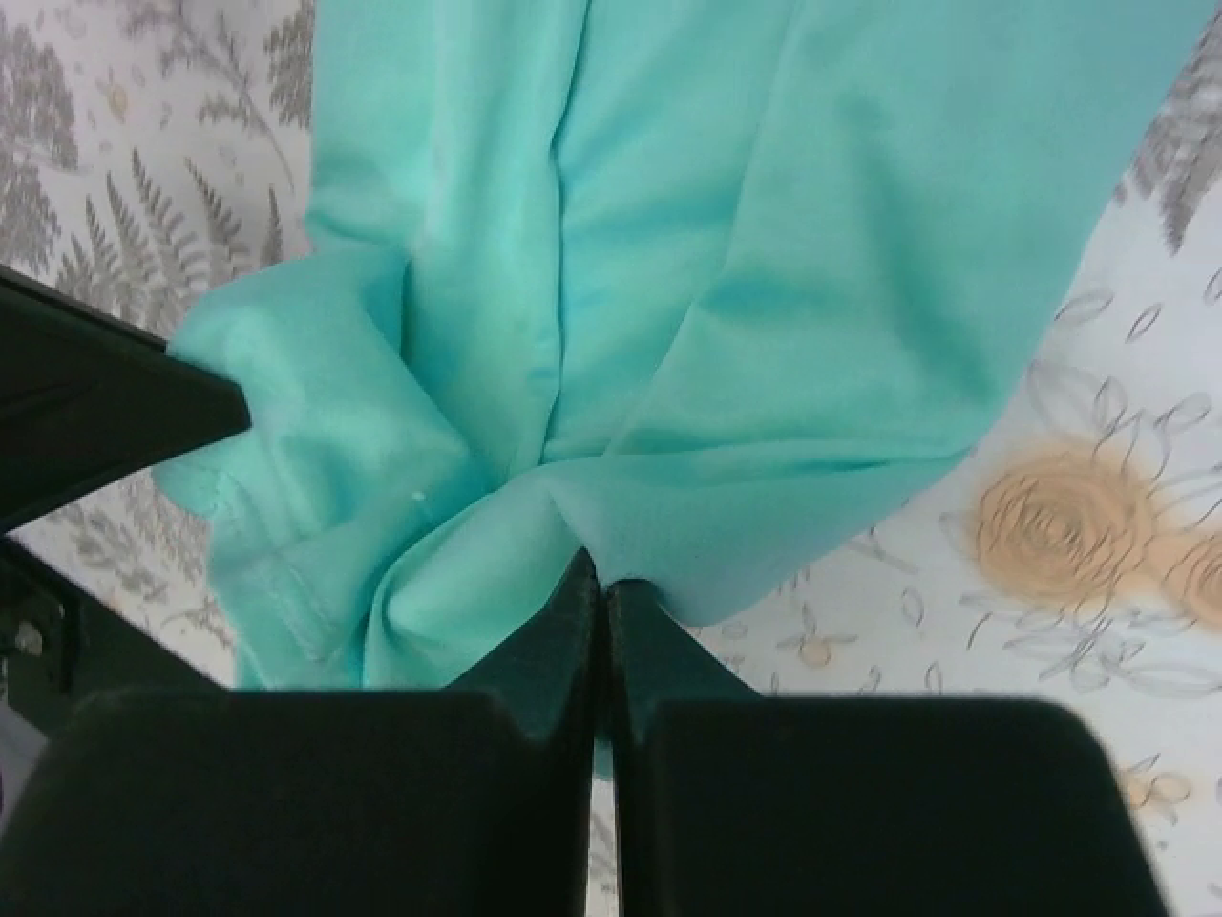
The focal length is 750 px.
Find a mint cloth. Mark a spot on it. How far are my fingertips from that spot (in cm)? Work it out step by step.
Where the fingertips would meet: at (604, 564), depth ≈ 14.9 cm
Mint cloth: at (673, 281), depth ≈ 21.1 cm
Forward = object depth − fingertip depth = 21.1 − 14.9 = 6.2 cm
Right of the fingertips ≈ 1.9 cm
Down from the fingertips ≈ -7.1 cm
Total distance = √(forward² + right² + down²) = √(6.2² + 1.9² + (-7.1)²) = 9.6 cm
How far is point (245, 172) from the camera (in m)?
0.273
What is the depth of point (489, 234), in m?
0.221
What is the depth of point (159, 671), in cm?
37.8
